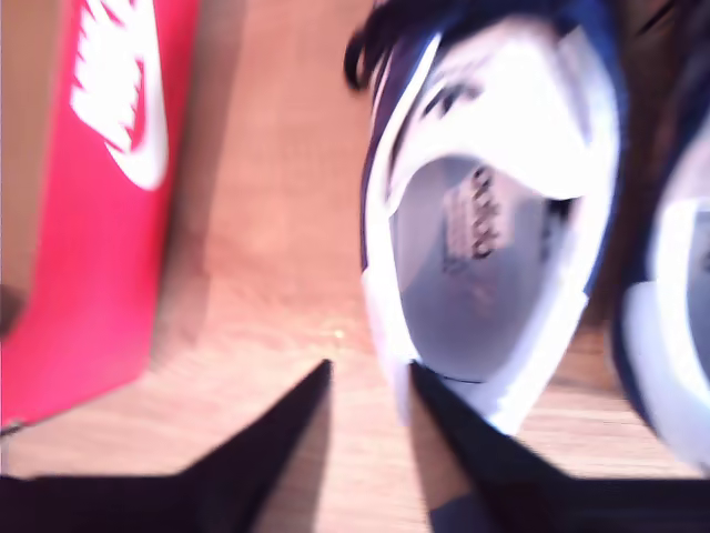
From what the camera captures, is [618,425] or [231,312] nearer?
[618,425]

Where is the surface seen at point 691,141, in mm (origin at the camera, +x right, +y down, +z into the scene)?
(97, -37, 149)

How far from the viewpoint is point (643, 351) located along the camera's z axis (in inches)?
6.21

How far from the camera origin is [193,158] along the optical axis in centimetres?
27.7

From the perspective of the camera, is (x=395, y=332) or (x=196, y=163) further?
(x=196, y=163)

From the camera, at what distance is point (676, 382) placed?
148 mm

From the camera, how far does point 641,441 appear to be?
0.222 meters

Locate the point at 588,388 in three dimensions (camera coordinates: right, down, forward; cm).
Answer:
(10.2, 5.5, 22.7)

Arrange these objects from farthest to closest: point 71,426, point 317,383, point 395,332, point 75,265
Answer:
point 71,426 → point 75,265 → point 395,332 → point 317,383

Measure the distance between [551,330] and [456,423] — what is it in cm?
6.6

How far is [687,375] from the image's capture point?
14.6 centimetres

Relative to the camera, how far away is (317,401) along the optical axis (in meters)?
0.104

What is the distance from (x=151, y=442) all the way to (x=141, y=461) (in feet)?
0.044

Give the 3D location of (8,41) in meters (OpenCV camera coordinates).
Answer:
(-0.207, -0.132, 0.295)

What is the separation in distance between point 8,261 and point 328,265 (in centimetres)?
19.9

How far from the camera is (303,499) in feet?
0.322

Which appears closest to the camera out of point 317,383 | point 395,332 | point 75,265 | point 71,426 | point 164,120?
point 317,383

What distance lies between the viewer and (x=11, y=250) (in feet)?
0.991

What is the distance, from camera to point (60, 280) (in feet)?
0.653

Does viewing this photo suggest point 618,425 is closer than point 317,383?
No

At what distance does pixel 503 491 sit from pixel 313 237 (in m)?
0.202

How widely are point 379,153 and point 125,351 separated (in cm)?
17.5

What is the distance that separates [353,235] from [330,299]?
0.114ft
